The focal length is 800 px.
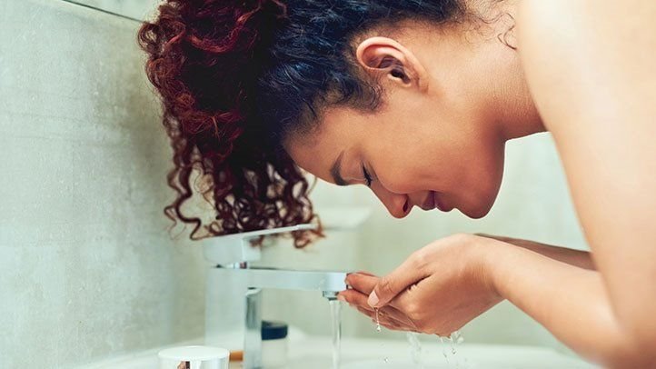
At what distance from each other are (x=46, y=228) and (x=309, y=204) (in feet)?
1.60

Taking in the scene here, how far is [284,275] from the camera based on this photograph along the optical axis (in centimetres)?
110

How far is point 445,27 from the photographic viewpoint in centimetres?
90

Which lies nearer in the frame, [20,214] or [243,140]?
[20,214]

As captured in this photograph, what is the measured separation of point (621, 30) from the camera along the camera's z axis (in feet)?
2.25

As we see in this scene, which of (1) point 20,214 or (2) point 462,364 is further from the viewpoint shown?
(2) point 462,364

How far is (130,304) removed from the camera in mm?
1132

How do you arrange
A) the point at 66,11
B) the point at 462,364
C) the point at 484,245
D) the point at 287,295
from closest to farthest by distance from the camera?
the point at 484,245
the point at 66,11
the point at 462,364
the point at 287,295

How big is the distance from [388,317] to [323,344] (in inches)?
15.5

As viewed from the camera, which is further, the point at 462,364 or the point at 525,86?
the point at 462,364

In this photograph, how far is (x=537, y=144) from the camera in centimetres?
143

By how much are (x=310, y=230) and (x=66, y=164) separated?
44 cm

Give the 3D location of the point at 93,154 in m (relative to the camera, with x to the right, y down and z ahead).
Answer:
(-0.31, -0.04, 1.05)

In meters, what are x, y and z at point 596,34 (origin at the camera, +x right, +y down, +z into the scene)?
(0.23, -0.13, 0.69)

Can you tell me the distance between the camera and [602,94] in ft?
2.23

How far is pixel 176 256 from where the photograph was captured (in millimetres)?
1248

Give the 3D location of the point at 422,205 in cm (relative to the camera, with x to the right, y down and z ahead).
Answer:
(13, 3, 106)

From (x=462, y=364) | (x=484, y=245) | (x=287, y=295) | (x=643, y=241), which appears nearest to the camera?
(x=643, y=241)

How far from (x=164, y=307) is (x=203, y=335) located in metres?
0.14

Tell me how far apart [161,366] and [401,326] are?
31 cm

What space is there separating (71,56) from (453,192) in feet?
1.69

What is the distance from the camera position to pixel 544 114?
737 mm

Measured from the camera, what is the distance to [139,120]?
115 cm
